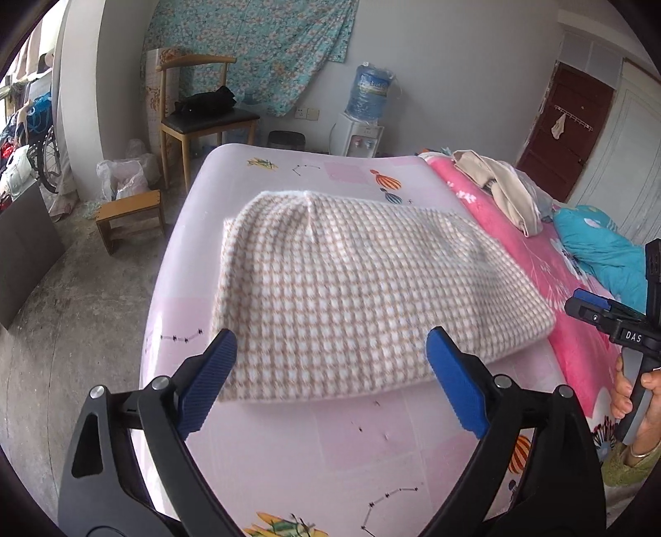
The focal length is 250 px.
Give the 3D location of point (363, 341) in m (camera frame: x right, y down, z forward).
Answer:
(0.029, 0.074, 0.232)

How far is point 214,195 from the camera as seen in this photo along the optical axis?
39.7cm

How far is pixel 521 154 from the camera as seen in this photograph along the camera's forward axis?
7.077 feet

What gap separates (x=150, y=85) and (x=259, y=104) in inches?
29.33

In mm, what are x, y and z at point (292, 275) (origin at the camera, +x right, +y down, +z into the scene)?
(-40, 11, 255)

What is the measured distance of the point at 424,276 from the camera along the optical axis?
28.0 centimetres

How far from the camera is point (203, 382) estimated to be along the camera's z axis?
7.9 cm

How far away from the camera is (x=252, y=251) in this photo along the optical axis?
27.0 cm

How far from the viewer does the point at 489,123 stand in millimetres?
1839

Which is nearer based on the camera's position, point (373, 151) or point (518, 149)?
point (373, 151)

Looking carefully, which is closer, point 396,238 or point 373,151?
point 396,238

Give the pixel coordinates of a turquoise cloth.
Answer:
(599, 248)

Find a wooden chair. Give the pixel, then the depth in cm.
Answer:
(203, 115), 86.9 cm

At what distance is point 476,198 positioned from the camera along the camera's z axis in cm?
56.6

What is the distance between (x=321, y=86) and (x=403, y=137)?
0.800 metres

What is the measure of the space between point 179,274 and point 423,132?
84.74 inches

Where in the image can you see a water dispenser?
(364, 124)

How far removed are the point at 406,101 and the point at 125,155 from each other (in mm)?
1958

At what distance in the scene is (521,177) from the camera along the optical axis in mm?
777

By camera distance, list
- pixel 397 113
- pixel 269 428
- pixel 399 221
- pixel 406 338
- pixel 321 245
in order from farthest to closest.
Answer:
1. pixel 397 113
2. pixel 399 221
3. pixel 321 245
4. pixel 406 338
5. pixel 269 428

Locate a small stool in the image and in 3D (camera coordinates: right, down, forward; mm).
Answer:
(128, 215), at (-777, -187, 729)

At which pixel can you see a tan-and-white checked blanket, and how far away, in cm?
[351, 285], 25.9 cm
